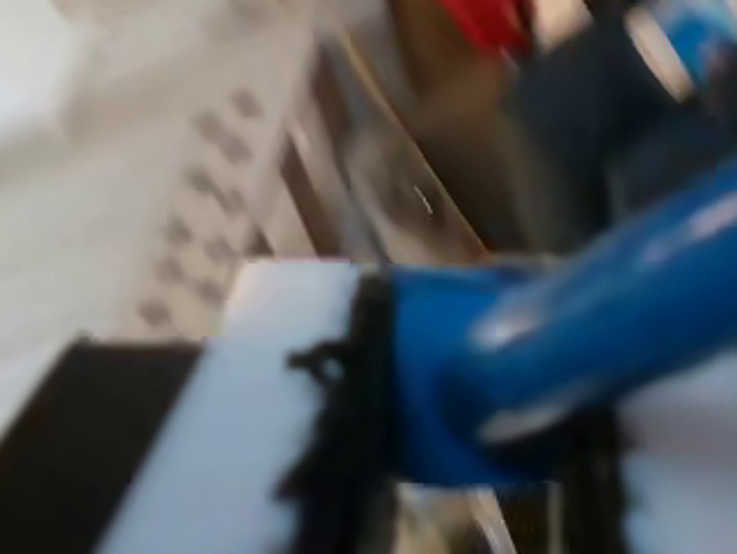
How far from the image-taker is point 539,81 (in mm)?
1894

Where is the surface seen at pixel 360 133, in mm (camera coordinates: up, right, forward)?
(356, -20, 3496)

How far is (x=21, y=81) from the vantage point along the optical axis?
11.550 feet

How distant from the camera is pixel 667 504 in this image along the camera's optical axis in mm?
75

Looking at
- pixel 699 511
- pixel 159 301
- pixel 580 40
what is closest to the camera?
pixel 699 511

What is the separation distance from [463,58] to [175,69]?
70.8 centimetres

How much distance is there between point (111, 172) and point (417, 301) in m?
3.33

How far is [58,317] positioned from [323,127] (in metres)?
0.81

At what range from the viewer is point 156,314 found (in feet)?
10.47

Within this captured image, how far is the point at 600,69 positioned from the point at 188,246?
156.8 centimetres

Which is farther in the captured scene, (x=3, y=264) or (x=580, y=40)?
(x=3, y=264)

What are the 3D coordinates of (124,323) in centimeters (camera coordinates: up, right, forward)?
(-10.5, -53.7, 317.4)

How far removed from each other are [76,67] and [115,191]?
37.5cm

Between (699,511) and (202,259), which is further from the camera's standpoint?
(202,259)

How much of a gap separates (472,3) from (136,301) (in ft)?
3.31

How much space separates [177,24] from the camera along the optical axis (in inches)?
140.32

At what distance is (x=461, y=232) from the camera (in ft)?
10.85

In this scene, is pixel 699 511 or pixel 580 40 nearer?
pixel 699 511

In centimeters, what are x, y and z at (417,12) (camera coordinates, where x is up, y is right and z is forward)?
(63.0, 11.7, 333.5)

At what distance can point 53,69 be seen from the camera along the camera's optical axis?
352.1 centimetres

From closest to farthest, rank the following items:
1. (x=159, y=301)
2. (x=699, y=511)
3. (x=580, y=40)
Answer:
(x=699, y=511) < (x=580, y=40) < (x=159, y=301)

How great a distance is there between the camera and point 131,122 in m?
3.42

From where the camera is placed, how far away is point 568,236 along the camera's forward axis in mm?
2031
